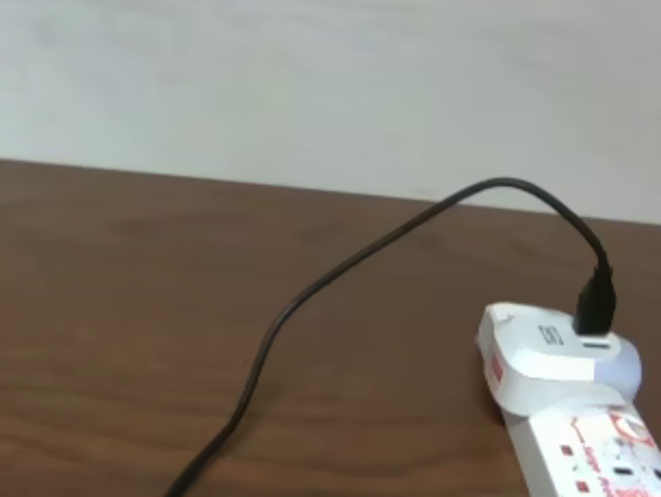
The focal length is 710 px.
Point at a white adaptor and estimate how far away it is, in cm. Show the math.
Position in the image: (562, 374)
Edges: (530, 493), (654, 448)
Size in the image = √((654 - 530)² + (493 - 448)²) = 132 px
True size ≈ 6.2 cm
Depth = focal length · true size / size in the image = 710 · 6.2 / 132 = 33.3 cm
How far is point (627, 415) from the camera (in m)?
0.339
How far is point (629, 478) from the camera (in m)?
0.306
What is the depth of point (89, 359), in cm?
38.8
